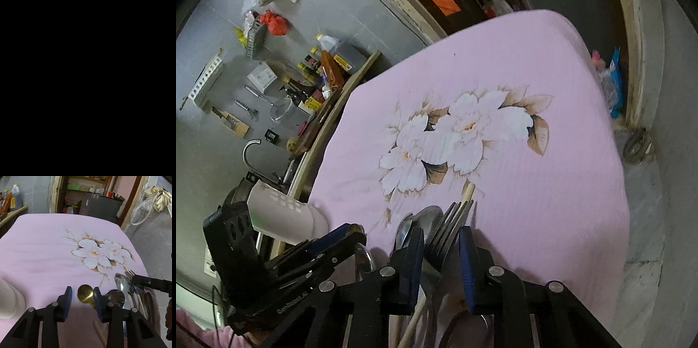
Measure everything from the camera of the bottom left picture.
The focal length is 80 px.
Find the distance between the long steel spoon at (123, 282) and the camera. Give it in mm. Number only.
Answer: 146
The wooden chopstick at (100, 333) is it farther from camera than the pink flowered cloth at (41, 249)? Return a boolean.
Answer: false
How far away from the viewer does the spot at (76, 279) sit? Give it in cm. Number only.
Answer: 13.5
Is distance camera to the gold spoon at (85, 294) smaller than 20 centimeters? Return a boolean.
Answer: true
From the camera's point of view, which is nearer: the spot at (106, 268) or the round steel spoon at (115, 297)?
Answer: round steel spoon at (115, 297)
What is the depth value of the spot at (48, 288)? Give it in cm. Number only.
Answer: 11.3
